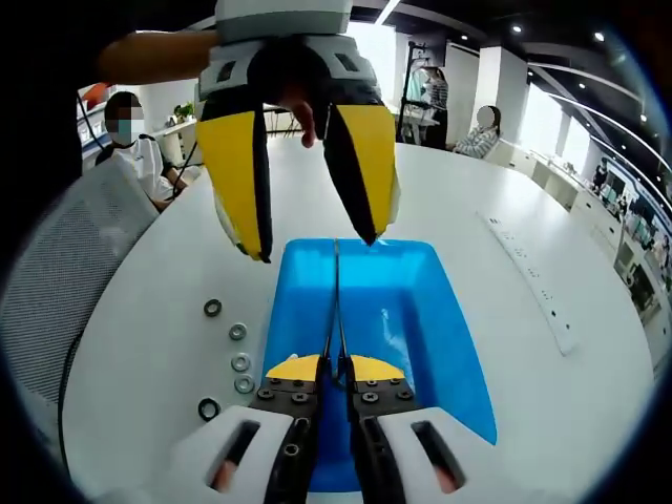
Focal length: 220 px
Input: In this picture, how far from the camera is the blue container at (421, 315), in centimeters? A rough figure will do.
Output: about 17 cm
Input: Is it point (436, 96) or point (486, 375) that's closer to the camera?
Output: point (486, 375)
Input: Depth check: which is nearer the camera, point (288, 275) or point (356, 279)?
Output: point (288, 275)
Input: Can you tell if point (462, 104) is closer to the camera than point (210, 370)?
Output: no
